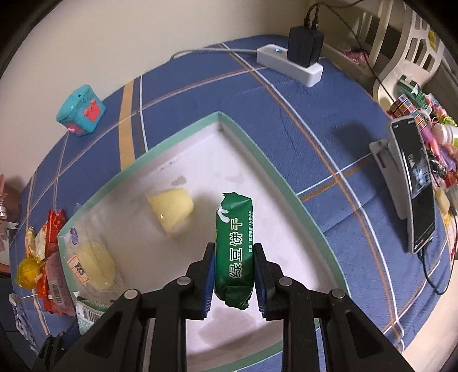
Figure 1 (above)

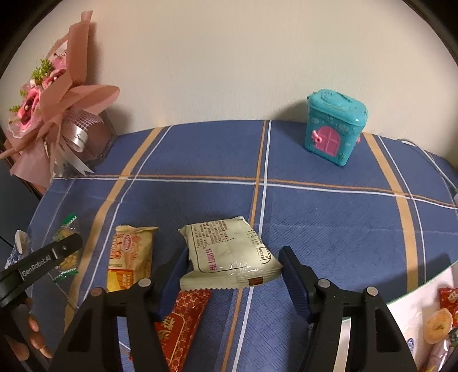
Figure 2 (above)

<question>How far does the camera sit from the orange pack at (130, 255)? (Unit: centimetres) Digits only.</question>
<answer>14.1</answer>
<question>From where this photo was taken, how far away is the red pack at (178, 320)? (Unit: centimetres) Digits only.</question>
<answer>12.7</answer>
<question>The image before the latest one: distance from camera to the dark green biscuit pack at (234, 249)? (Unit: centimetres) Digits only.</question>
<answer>10.4</answer>
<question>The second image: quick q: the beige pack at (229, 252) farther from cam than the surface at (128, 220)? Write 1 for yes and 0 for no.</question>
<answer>0</answer>
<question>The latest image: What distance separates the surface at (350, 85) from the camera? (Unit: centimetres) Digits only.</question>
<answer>20.1</answer>
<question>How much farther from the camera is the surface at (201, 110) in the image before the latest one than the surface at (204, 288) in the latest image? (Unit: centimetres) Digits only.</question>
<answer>12.2</answer>
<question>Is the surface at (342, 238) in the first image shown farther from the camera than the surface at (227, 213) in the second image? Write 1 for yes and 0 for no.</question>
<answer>0</answer>
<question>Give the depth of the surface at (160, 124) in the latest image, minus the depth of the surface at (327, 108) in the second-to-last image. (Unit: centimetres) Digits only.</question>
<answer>13.6</answer>
